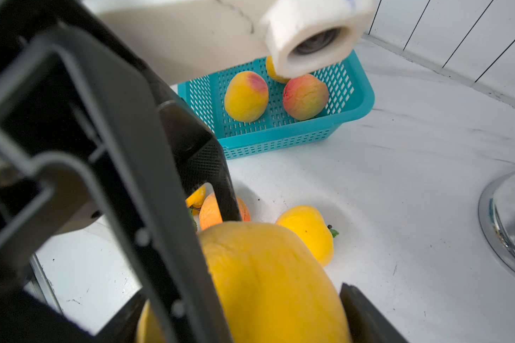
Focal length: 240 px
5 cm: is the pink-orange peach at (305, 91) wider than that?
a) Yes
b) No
a)
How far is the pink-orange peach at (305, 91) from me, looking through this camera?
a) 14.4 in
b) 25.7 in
a)
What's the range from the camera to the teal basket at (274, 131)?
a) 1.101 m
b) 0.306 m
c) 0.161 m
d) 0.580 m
b)
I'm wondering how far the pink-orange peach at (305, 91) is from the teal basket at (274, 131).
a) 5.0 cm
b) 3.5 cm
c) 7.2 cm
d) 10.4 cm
d)
